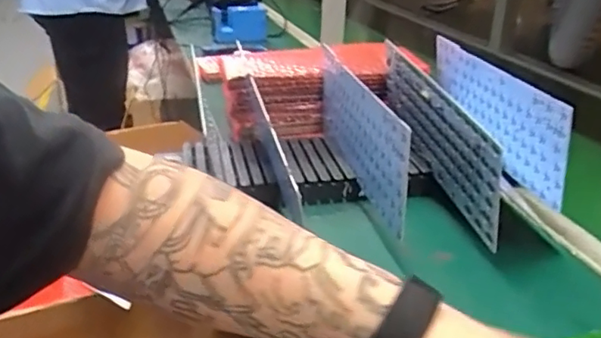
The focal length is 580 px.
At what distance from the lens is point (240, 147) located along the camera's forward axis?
745 mm

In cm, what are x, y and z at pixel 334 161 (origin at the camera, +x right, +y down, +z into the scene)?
(4.1, -1.0, 70.9)

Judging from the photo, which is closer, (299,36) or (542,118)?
(542,118)

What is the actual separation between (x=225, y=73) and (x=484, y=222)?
425 millimetres

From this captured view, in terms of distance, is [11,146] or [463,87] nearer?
[11,146]

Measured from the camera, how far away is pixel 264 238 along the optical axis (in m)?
0.325

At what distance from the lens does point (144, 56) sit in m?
2.488

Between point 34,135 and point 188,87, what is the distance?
1.991 meters

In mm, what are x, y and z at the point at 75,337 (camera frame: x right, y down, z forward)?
(-293, 219, 753)

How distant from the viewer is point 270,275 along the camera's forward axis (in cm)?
31.9

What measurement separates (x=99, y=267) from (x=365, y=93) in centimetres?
35.9

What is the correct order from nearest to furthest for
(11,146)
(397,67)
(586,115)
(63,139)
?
1. (11,146)
2. (63,139)
3. (397,67)
4. (586,115)

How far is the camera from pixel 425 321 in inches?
11.93

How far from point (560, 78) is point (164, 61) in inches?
53.35

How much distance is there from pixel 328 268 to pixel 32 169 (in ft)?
0.529

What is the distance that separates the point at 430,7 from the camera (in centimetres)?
185.5

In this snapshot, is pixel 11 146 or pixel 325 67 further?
pixel 325 67

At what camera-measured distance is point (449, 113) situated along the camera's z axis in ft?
2.009

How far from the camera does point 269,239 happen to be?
0.326 m

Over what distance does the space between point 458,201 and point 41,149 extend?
0.450 m

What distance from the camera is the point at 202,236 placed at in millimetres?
323

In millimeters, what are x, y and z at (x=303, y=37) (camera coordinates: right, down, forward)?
(7, -341, 1505)

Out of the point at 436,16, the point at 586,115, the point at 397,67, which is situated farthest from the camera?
the point at 436,16
